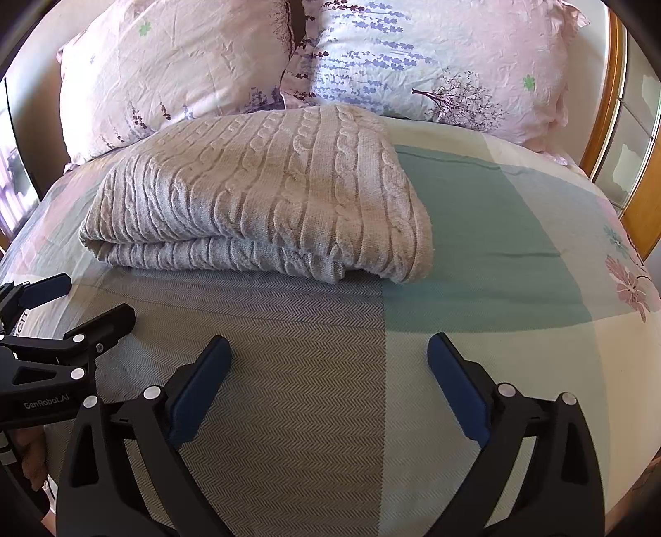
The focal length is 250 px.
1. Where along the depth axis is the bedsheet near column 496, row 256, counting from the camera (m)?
0.157 m.
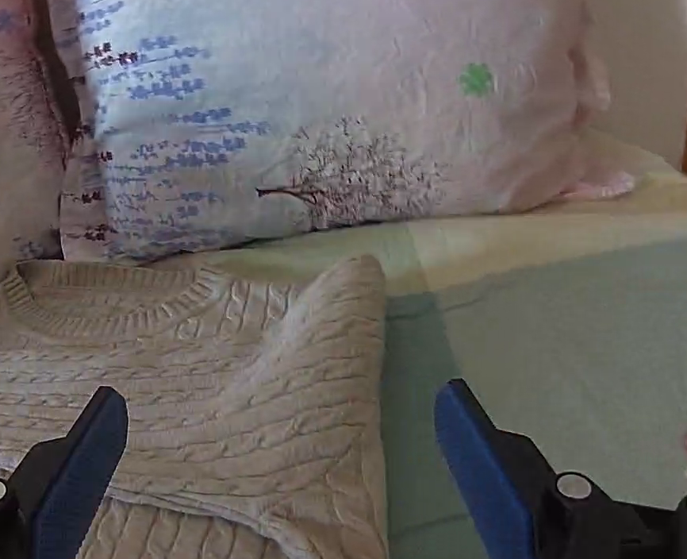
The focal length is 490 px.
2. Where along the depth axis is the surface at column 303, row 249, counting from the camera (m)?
0.374 m.
